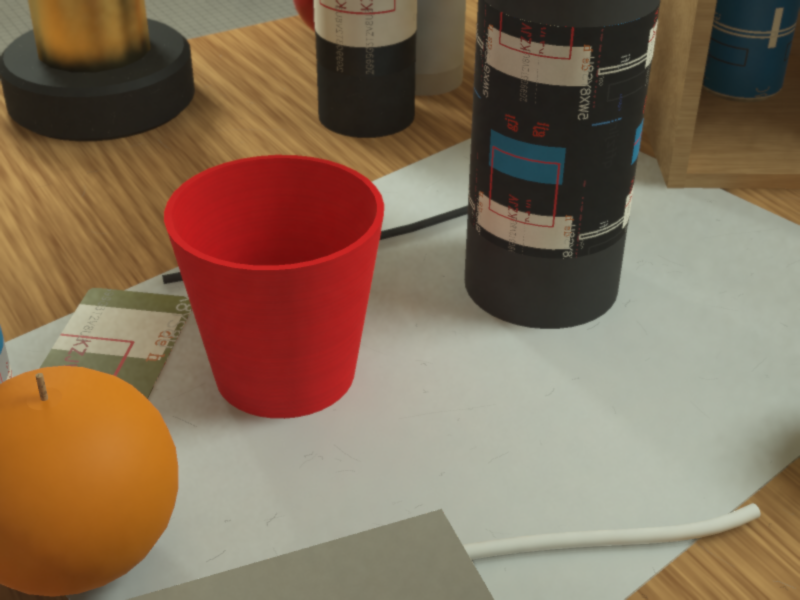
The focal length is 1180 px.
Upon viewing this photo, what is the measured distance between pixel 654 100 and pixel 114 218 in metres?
0.318

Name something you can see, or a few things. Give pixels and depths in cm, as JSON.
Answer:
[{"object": "cup", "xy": [278, 312], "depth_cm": 45.5}]

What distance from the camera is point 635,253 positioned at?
60.5cm

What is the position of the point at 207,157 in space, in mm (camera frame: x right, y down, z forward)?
(-112, -83, 686)

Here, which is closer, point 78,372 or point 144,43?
point 78,372

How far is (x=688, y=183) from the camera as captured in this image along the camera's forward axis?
25.87 inches

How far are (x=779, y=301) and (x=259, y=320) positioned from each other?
26.5cm

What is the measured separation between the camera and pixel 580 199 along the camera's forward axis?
0.512 m

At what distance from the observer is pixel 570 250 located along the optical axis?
0.527 metres

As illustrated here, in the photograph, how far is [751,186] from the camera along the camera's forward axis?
0.658 metres

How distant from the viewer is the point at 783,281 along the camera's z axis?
586 millimetres

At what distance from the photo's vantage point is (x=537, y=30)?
18.46 inches

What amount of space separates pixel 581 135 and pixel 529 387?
0.112 m

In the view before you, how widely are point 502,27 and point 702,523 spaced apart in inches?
8.32

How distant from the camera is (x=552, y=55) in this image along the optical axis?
0.472m

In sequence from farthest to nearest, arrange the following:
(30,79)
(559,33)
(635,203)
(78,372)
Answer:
(30,79), (635,203), (559,33), (78,372)

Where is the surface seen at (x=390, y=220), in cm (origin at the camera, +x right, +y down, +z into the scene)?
(-0.5, -4.3, 62.9)

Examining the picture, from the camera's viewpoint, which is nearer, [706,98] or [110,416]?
[110,416]
